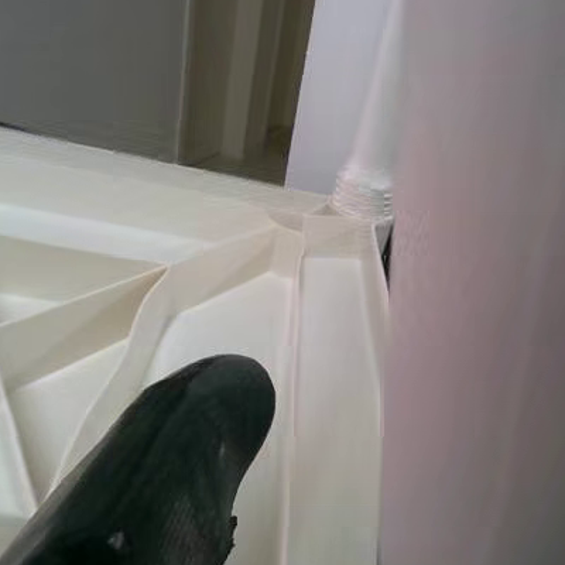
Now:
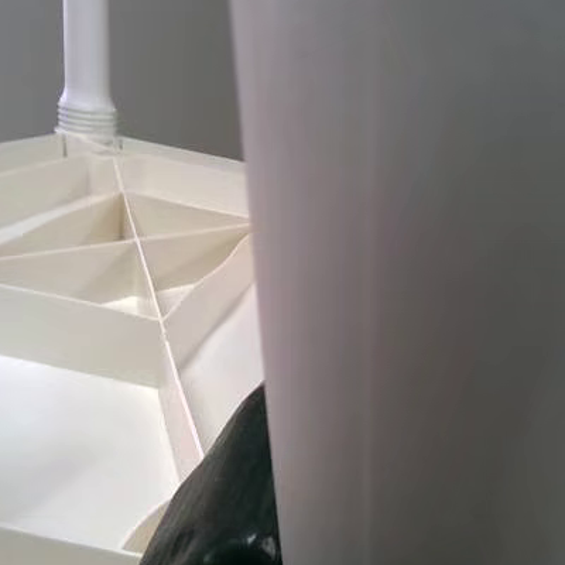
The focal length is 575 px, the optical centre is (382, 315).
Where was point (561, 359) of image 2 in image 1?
out of view
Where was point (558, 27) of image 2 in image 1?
out of view
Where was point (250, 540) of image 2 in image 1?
moved
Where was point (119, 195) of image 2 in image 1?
out of view
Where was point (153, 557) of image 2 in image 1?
on the gripper
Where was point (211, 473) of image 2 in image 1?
on the gripper
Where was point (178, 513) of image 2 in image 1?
on the gripper
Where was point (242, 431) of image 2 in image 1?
on the gripper
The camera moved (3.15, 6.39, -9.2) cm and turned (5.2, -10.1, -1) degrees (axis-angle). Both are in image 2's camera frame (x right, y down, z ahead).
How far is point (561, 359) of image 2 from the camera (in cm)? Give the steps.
In image 1: out of view, so can't triangulate
Depth ~ 4.8 cm
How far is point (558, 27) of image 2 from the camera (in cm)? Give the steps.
In image 1: out of view, so can't triangulate
Depth ~ 3.9 cm
